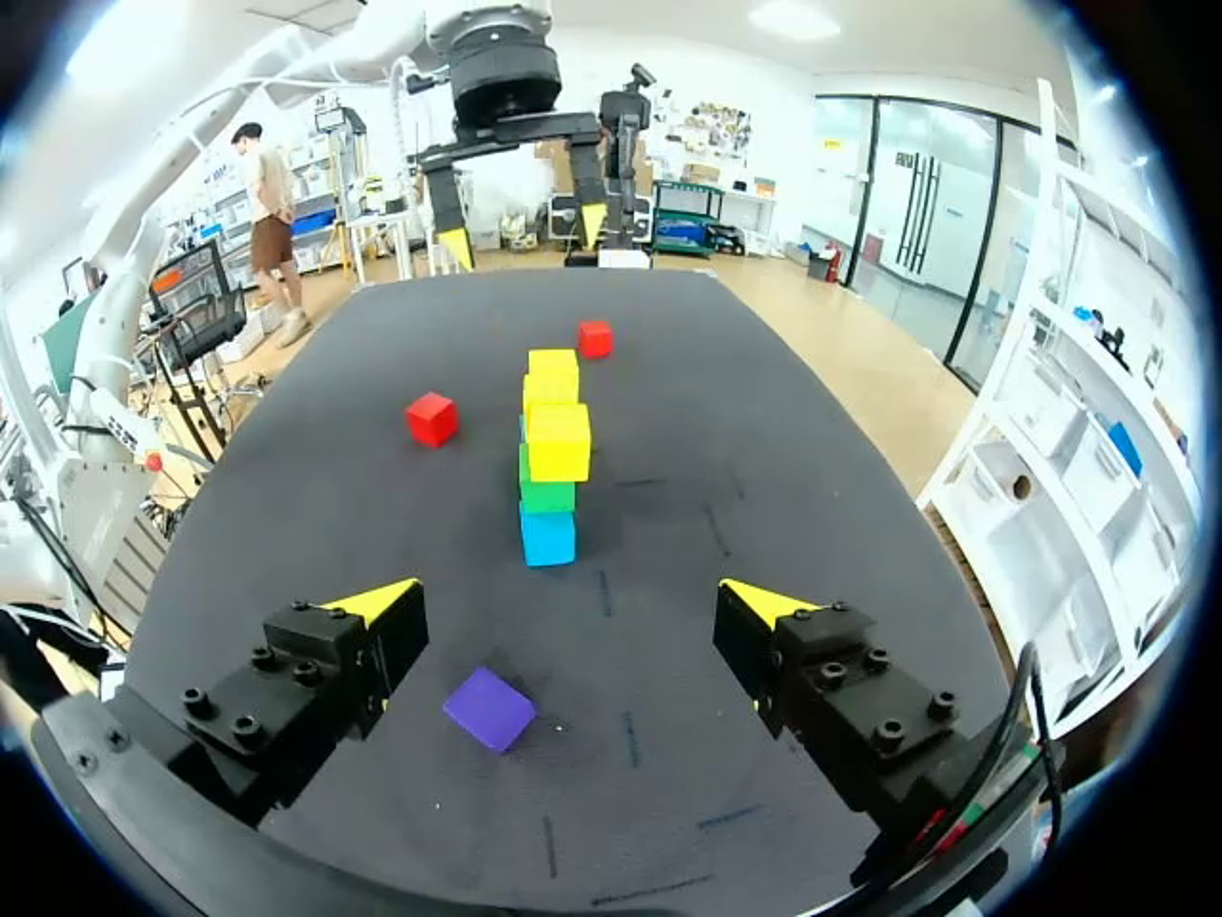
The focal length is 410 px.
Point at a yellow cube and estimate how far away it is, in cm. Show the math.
Pixel: (558, 428)
Edges: (559, 405), (559, 482)
Span in the image = 482 − 405 = 77 px
Real span ≈ 4.0 cm
Depth = focal length × real span ÷ span in the image = 410 × 4.0 ÷ 77 = 21.3 cm
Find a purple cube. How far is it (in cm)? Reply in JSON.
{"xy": [485, 705], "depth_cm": 14.9}
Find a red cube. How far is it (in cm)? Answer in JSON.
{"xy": [430, 415], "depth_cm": 30.5}
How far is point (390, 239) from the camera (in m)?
3.310
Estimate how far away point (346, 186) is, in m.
2.903
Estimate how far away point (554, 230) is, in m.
3.309
